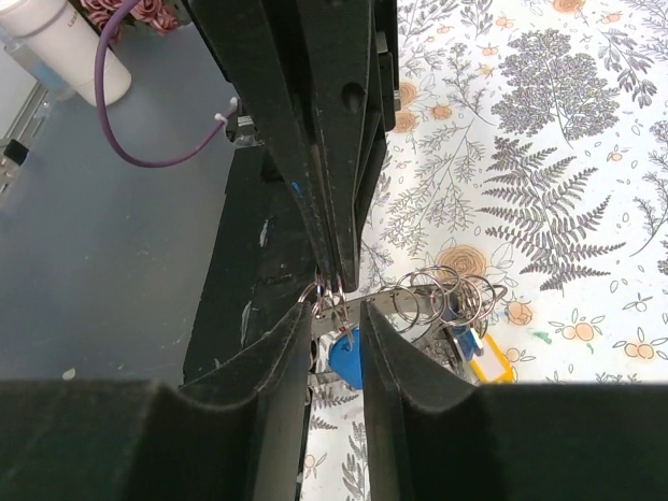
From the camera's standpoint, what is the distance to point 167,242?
456mm

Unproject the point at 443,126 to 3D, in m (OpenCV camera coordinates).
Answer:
(0.108, -0.122, 0.415)

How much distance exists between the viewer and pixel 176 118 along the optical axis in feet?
1.843

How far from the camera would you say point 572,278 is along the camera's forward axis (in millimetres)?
309

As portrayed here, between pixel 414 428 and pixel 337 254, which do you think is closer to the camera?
pixel 414 428

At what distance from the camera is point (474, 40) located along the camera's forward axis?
461mm

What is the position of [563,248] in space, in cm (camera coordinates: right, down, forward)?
(17.6, -0.1, 32.2)

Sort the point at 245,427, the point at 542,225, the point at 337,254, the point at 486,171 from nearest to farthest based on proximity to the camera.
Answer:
the point at 245,427 < the point at 337,254 < the point at 542,225 < the point at 486,171

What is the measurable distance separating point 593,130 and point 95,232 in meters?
0.535

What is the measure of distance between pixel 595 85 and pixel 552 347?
25.4 cm

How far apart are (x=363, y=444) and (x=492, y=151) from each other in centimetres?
27.4

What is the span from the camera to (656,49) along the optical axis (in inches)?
15.08

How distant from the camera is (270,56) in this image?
137 mm

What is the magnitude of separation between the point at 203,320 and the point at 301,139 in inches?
11.10

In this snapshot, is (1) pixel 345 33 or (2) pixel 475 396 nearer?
(2) pixel 475 396

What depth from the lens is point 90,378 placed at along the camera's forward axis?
0.402 metres

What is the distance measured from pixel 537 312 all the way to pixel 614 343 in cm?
5.2

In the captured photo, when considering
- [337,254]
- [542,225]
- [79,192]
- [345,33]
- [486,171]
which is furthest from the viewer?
[79,192]

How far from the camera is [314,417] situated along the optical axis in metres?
0.318

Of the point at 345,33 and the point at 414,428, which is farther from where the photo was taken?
the point at 345,33

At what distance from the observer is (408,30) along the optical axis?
502mm

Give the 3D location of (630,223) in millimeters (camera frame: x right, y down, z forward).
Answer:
(225, -21, 315)
